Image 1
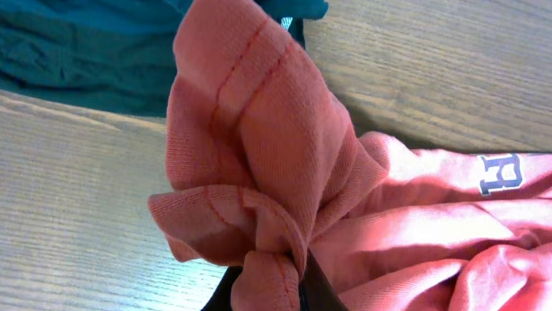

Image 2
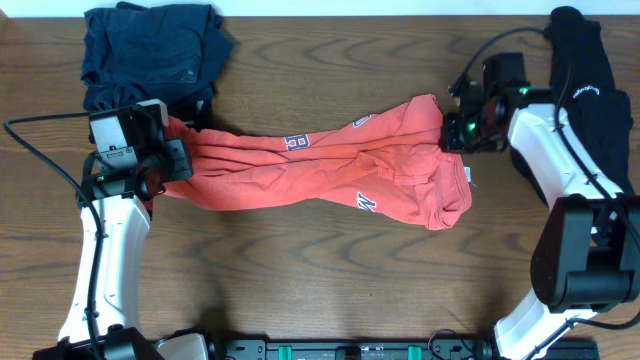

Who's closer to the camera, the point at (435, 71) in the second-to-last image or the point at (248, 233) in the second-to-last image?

Going with the point at (248, 233) in the second-to-last image.

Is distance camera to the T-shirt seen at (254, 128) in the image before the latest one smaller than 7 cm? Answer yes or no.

no

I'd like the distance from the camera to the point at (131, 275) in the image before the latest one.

The depth is 21.4 cm.

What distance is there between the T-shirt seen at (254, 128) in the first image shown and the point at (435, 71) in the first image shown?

About 25.4 cm apart.

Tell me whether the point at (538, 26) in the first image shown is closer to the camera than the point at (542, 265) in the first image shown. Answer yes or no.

no

